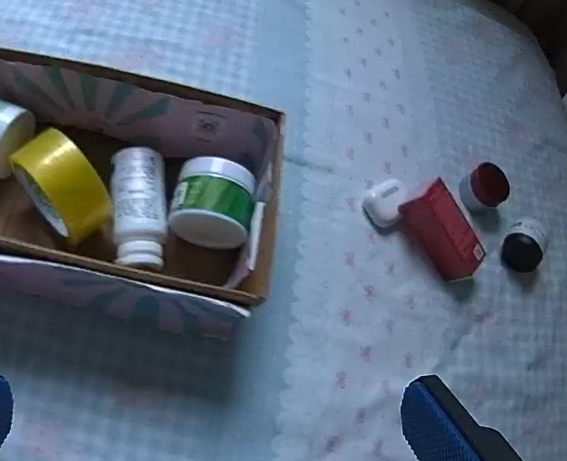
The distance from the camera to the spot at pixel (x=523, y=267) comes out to 20.0 in.
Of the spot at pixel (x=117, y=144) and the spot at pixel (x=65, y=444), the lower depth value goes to the spot at pixel (x=65, y=444).
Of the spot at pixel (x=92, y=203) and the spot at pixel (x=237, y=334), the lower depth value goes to the spot at pixel (x=92, y=203).
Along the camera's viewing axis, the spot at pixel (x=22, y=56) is 13.3 in out.
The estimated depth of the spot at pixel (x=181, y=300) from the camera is 12.6 in.
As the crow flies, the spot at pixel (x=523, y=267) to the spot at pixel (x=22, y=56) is 22.8 in.
